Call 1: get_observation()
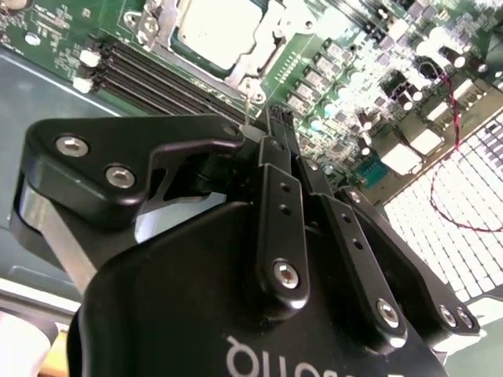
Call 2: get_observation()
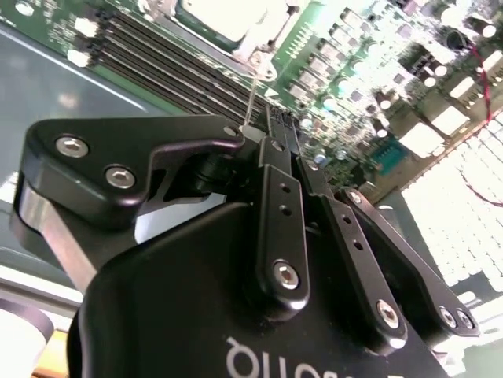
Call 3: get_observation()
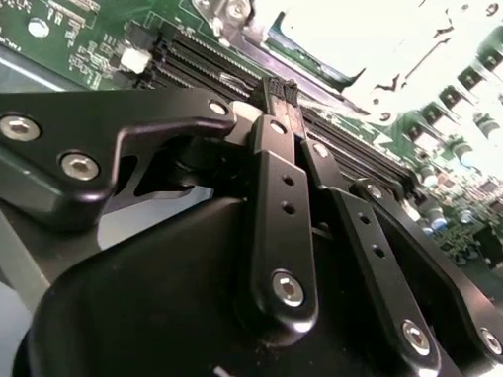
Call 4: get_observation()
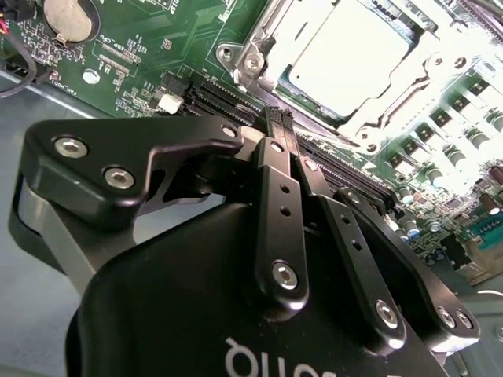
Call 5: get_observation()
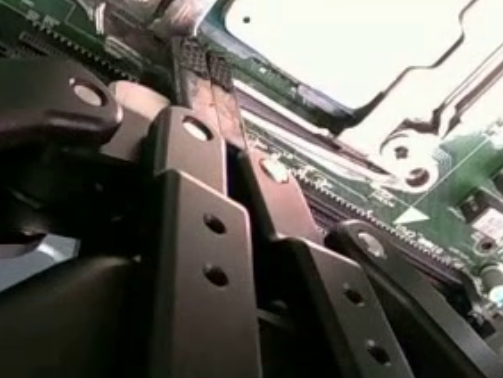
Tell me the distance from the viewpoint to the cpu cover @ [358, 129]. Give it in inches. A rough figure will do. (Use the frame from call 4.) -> 6 inches
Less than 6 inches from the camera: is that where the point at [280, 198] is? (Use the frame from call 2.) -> Yes
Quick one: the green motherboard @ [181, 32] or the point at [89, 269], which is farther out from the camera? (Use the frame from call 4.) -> The green motherboard @ [181, 32]
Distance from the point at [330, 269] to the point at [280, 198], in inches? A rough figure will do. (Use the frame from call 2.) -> 1 inch
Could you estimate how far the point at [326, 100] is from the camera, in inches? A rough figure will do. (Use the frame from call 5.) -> 6 inches
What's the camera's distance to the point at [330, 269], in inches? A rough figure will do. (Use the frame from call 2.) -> 3 inches
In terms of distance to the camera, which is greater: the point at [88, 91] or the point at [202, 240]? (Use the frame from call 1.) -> The point at [88, 91]
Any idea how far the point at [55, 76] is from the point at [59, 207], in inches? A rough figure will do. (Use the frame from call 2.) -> 6 inches
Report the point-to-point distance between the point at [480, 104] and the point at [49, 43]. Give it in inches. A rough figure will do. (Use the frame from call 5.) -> 4 inches
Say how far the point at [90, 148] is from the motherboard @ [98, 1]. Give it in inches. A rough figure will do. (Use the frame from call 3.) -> 4 inches
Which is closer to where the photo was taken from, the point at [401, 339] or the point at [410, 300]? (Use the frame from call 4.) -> The point at [401, 339]
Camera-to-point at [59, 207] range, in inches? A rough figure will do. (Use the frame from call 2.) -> 3 inches
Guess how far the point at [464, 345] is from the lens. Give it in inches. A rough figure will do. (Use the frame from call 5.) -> 5 inches
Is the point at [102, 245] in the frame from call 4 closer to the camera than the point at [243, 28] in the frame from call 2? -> Yes
